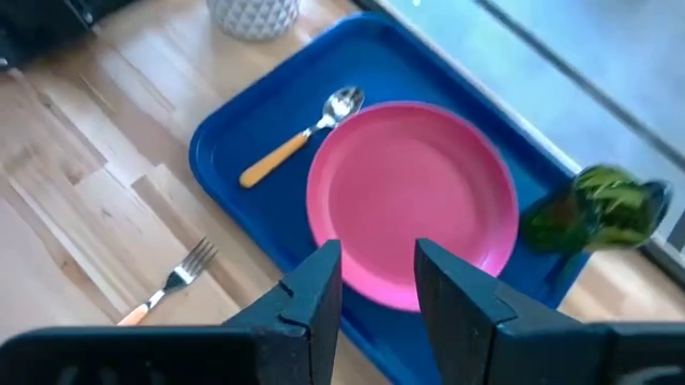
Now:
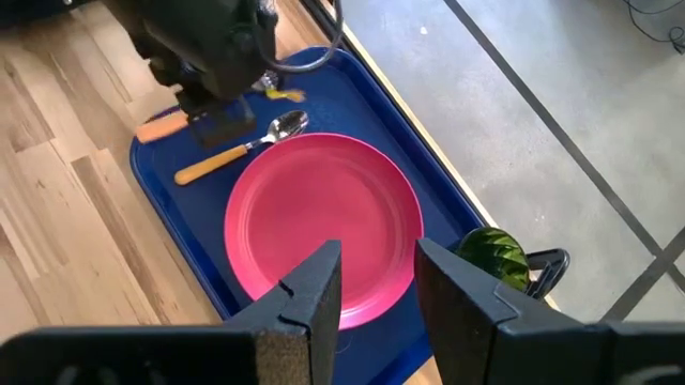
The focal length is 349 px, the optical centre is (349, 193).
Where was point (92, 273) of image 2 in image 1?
[181, 297]
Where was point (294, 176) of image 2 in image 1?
[365, 157]
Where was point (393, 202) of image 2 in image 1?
[473, 165]
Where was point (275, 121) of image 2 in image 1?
[328, 101]
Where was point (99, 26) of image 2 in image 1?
[124, 39]
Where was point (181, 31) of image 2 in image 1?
moved
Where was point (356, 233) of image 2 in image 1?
[442, 205]
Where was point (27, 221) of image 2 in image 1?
[103, 255]
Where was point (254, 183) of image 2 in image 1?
[327, 171]
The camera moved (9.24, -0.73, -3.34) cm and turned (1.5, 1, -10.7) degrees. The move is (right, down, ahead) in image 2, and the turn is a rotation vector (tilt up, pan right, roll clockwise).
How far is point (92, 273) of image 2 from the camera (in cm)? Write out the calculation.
Match in image 1: (181, 297)
Lens distortion: small
Corrected for the turn = (181, 297) rotated by (-1.5, -1, 10.7) degrees = (155, 274)
Disparity in x = 155 - 92 = 63 px
Pixels from centre = 155 - 349 = -194 px
Depth = (focal length * move right - pixels from centre * move ahead) / disparity = (349 * 9.24 - (-194) * (-3.34)) / 63 = (3224.76 - 647.96) / 63 = 2576.8 / 63 = 40.9 cm
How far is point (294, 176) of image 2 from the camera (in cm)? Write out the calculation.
Match in image 1: (365, 157)
Lens distortion: small
Corrected for the turn = (365, 157) rotated by (-1.5, -1, 10.7) degrees = (364, 169)
Disparity in x = 364 - 294 = 70 px
Pixels from centre = 364 - 349 = 15 px
Depth = (focal length * move right - pixels from centre * move ahead) / disparity = (349 * 9.24 - 15 * (-3.34)) / 70 = (3224.76 - (-50.1)) / 70 = 3274.86 / 70 = 46.8 cm
